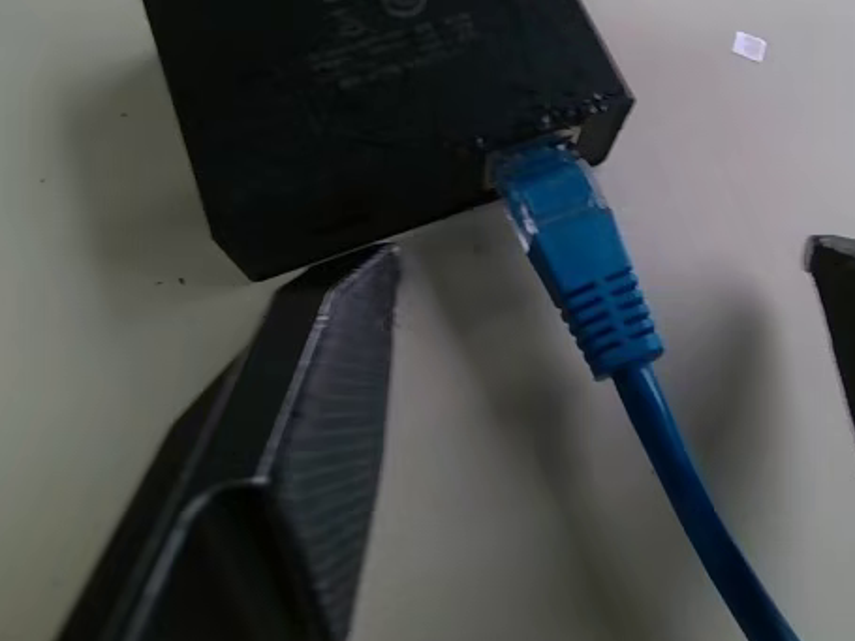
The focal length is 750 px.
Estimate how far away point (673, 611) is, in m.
0.09
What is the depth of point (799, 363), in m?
0.11
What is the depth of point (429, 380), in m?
0.10
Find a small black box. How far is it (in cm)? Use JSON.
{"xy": [356, 47], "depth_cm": 9.9}
